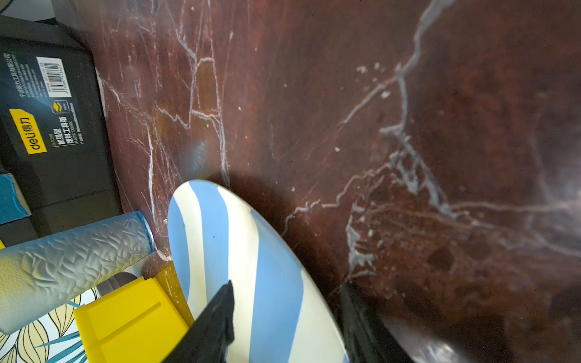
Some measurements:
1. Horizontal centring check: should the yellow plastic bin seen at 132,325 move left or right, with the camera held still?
right
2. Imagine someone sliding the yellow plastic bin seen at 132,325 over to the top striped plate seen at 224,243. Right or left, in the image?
right
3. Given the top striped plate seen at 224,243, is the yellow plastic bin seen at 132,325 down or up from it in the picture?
down
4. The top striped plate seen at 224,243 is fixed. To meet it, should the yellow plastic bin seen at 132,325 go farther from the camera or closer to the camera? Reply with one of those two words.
closer
